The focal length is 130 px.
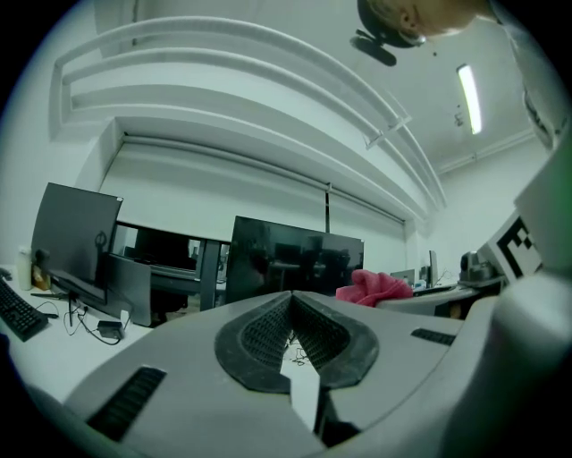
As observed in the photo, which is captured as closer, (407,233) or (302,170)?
(302,170)

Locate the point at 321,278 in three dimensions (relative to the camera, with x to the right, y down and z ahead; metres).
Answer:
(0.123, 0.194, 0.485)

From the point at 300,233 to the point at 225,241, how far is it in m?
0.490

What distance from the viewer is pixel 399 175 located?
1.393m

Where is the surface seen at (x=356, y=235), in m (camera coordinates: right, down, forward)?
(0.660, 0.079, 1.238)

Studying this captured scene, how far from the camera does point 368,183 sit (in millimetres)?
1163

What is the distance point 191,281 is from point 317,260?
2.364 ft

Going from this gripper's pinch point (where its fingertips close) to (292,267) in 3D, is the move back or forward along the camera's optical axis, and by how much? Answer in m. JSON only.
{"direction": "forward", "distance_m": 0.332}

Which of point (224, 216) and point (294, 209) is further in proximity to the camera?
point (294, 209)

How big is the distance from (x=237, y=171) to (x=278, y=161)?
11.66 inches

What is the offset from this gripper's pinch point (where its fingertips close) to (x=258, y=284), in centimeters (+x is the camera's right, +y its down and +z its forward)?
(-9.9, 11.8, 27.6)

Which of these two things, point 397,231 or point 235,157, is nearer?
point 235,157

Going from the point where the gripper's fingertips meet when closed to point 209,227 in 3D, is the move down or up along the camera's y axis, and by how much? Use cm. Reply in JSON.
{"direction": "up", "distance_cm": 5.3}

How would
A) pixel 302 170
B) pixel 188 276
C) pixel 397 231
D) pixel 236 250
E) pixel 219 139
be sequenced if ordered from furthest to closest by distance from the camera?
pixel 397 231 → pixel 302 170 → pixel 219 139 → pixel 188 276 → pixel 236 250

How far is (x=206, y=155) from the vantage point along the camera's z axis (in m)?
0.759

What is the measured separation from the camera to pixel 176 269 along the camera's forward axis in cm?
65.6

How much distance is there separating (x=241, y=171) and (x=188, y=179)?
350mm

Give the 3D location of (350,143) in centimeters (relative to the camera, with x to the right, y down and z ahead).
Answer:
(52.4, -71.2, 97.3)

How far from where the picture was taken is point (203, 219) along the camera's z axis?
69.8 centimetres

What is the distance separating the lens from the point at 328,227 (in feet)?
3.569

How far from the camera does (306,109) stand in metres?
0.818

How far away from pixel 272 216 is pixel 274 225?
46.7 centimetres

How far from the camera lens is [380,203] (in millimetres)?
1391

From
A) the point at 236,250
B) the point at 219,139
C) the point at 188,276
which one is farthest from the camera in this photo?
the point at 219,139

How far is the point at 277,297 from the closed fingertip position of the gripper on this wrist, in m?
0.021

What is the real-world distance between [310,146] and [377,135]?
0.524 meters

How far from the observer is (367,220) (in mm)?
1376
